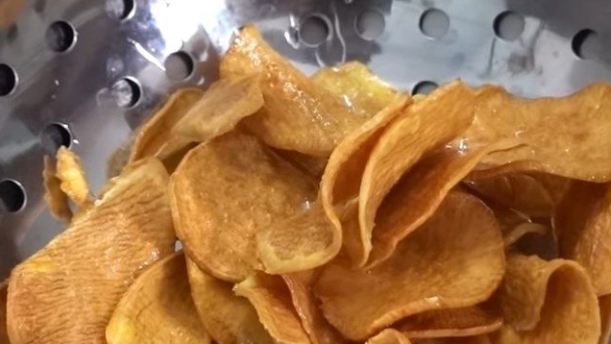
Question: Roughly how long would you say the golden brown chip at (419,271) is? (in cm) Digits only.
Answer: 5.0

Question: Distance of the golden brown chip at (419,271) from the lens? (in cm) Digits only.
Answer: 38.4

